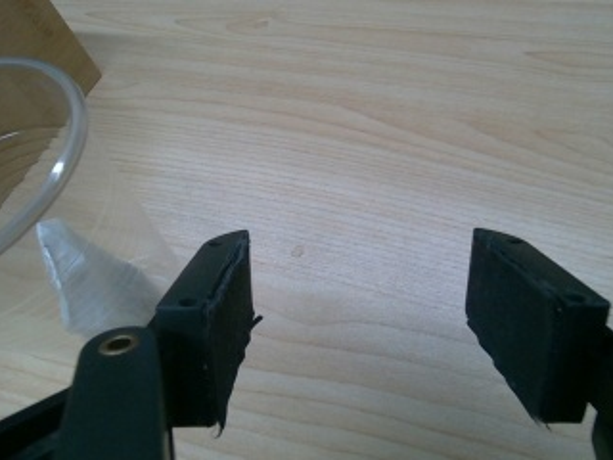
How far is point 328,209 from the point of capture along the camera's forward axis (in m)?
0.18

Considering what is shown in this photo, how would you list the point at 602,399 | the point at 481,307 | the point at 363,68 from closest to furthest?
the point at 602,399, the point at 481,307, the point at 363,68

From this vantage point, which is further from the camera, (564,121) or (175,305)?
(564,121)

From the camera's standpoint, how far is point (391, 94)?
8.38 inches

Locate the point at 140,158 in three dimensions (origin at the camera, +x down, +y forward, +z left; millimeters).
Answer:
(-37, 218, 85)

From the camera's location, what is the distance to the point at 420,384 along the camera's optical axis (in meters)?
0.14

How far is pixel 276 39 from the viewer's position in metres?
0.25

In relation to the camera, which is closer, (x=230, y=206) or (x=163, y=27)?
(x=230, y=206)

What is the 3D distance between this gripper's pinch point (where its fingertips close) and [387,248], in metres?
0.06

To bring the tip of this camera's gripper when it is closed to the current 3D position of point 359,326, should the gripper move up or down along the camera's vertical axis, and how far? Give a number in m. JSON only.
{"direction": "down", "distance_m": 0.029}

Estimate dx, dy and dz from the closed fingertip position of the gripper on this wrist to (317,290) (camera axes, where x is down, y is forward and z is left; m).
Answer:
(0.017, 0.053, 0.010)

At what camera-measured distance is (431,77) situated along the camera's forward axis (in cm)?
21.5

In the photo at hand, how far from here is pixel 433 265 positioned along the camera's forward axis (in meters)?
0.16

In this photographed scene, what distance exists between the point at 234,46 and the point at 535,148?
0.590 feet

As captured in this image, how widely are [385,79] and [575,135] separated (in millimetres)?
95

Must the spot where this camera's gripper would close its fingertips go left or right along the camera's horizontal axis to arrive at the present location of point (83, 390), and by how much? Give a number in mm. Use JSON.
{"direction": "left", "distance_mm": 44}

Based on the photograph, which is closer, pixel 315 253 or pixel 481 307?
pixel 481 307

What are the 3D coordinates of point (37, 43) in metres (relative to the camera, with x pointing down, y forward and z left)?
(-0.096, 0.219, 0.138)

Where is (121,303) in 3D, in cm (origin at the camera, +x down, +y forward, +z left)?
(2.4, 13.7, 5.9)

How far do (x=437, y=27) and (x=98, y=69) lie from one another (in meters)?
0.20

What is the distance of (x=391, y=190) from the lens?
0.18 m

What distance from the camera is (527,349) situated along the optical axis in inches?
2.92

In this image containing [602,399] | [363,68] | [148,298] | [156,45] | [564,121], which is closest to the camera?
[602,399]

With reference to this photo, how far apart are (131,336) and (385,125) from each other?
0.17 meters

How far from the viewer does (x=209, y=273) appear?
0.264ft

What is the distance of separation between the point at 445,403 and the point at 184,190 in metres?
0.14

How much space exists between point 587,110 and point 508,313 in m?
0.16
